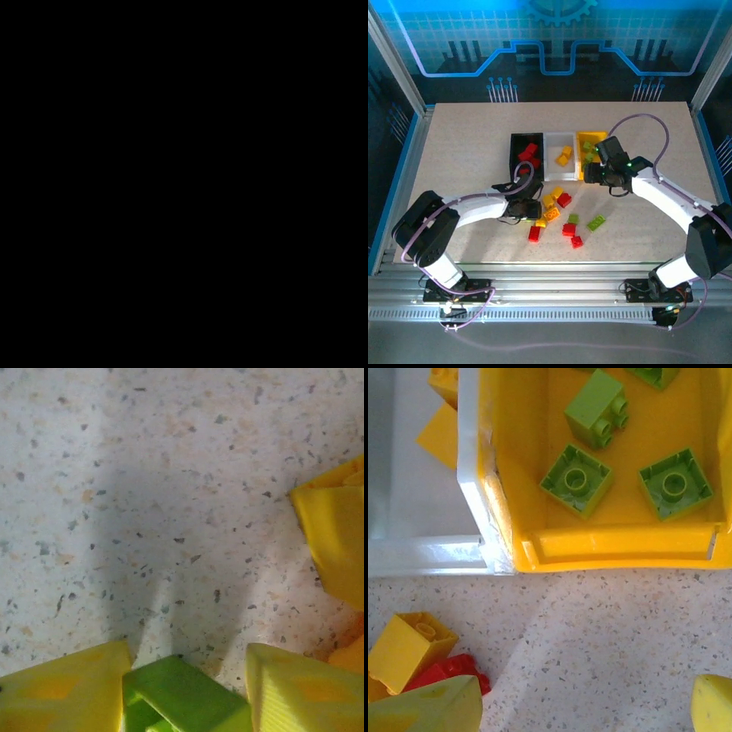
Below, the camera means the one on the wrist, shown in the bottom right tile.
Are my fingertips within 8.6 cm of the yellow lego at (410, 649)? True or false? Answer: false
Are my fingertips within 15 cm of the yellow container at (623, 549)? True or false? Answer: true
